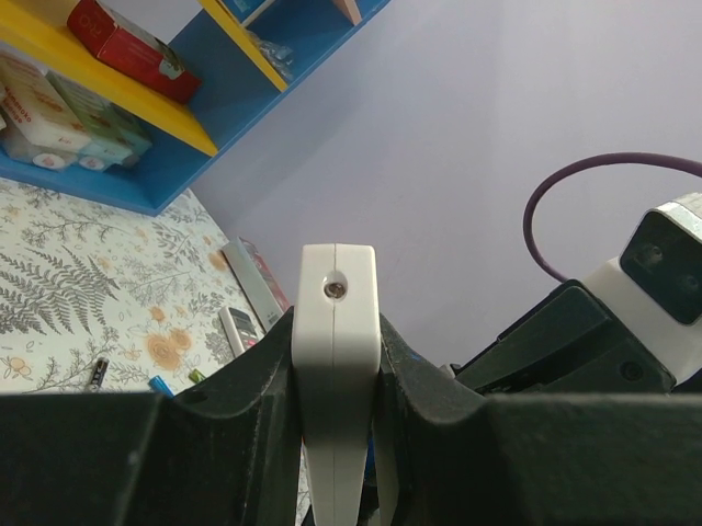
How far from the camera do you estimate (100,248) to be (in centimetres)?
48.6

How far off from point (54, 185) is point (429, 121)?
23.98 inches

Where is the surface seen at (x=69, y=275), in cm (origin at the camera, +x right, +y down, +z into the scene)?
(-26.6, 0.8, 41.6)

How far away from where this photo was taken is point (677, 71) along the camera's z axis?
71.3 cm

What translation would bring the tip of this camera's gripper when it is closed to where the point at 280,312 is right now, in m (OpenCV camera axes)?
(-0.097, 0.055, 0.534)

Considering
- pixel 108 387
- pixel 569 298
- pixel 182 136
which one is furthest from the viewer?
pixel 182 136

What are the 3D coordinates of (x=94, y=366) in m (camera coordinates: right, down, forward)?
(-0.214, 0.086, 0.369)

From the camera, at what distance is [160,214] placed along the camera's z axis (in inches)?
26.19

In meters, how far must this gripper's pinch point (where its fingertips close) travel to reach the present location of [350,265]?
0.050

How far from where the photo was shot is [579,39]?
74.1cm

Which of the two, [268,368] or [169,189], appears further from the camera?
[169,189]

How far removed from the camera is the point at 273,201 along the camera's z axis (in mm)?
864

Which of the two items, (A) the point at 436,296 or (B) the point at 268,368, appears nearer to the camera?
(B) the point at 268,368

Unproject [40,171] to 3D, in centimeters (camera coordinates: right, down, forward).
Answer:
(-33.1, -10.4, 46.5)

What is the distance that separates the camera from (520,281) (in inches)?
30.62

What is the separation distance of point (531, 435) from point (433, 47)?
34.69 inches

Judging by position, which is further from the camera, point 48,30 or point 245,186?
point 245,186

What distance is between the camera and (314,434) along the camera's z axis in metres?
0.113

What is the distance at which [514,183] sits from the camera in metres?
0.773

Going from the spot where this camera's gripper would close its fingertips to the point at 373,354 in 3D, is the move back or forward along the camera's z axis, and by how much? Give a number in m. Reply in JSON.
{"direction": "back", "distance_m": 0.058}

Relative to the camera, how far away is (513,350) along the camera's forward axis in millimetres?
188

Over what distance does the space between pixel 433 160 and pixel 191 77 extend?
1.441ft

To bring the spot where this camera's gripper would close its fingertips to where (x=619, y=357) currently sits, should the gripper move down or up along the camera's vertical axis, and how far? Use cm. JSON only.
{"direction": "down", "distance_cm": 1.9}

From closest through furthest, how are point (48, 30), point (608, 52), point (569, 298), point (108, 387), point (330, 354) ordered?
point (330, 354) → point (569, 298) → point (108, 387) → point (48, 30) → point (608, 52)

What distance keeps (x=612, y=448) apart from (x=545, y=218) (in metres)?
0.817

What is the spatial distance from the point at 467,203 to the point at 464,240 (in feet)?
0.225

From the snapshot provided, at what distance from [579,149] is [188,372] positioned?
2.376ft
